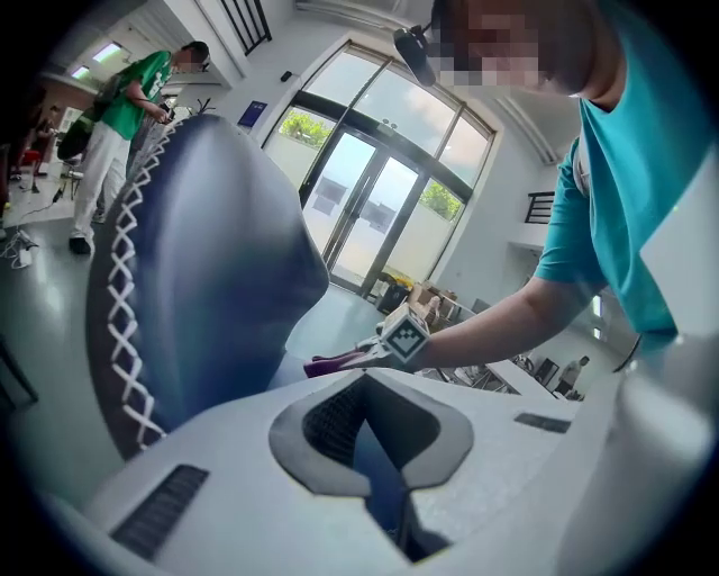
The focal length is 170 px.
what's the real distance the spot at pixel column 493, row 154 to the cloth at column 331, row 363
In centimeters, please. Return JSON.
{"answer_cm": 417.9}
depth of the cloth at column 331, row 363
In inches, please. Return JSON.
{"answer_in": 13.4}
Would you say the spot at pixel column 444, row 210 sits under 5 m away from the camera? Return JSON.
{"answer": true}
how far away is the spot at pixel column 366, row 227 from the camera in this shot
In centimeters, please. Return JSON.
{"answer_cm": 261.8}
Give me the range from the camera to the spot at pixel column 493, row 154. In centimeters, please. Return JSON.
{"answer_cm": 224.4}
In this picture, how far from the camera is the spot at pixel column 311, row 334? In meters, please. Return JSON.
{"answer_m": 1.405}
